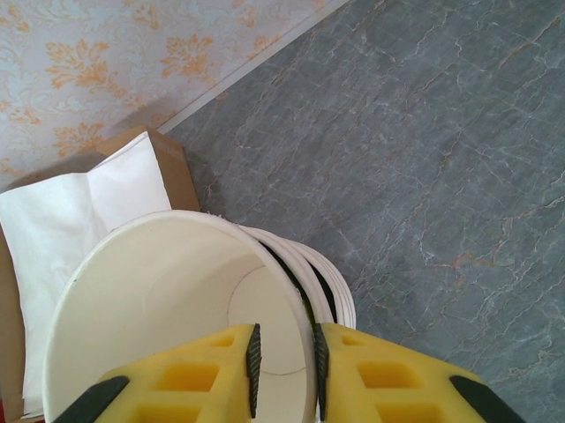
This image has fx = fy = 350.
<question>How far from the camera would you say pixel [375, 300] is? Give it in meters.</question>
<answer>0.282m.</answer>
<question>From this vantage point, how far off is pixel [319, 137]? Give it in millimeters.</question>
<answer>321mm.</answer>
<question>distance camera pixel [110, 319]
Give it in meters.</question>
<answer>0.126m.</answer>
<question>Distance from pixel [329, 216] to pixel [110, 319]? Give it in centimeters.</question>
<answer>20.9cm.</answer>
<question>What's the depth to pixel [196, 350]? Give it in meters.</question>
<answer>0.074m.</answer>
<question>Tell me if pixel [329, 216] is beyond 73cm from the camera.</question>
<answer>No.</answer>
